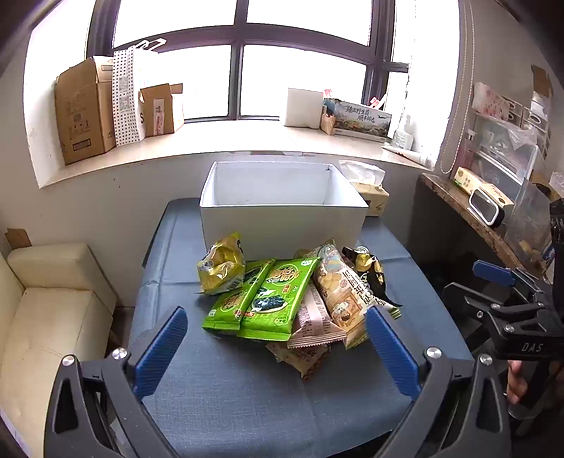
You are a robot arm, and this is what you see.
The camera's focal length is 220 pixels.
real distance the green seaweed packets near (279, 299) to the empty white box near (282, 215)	13.9 centimeters
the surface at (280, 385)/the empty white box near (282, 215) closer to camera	the surface at (280, 385)
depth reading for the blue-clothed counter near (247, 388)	23.2 centimeters
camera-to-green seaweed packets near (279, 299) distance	27.7 centimeters
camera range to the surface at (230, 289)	31.3 centimeters
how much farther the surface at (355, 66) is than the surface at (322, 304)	54.8 centimeters
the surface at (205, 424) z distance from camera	18.5 centimeters
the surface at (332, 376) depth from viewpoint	25.0 centimeters
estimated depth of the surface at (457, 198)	51.6 centimeters
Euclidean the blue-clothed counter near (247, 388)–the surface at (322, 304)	14.9 centimeters
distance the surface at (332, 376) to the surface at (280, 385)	7.3 centimeters
